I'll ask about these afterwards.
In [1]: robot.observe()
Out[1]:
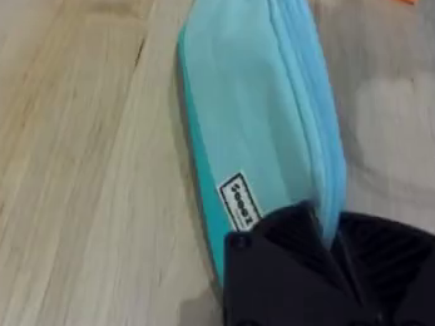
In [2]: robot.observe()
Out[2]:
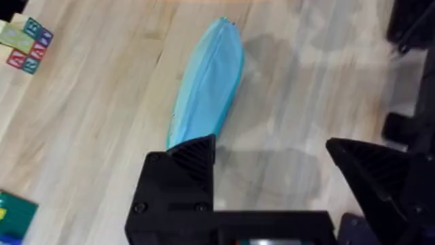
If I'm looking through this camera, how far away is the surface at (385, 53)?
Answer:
43.6 centimeters.
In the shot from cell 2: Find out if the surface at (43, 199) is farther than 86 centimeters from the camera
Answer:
No.
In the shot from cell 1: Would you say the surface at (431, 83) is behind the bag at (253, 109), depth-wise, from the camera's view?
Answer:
Yes.
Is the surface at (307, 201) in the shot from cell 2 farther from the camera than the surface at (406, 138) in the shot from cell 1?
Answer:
Yes.
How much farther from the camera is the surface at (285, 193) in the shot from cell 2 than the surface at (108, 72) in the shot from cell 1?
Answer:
7.8 centimeters.
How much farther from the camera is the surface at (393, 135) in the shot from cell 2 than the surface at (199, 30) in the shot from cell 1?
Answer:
12.9 centimeters.
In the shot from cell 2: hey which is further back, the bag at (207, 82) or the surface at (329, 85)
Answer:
The surface at (329, 85).
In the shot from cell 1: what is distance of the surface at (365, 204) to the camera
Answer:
29.4 centimeters.
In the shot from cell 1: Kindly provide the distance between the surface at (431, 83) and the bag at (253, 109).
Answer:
21.1 centimeters.
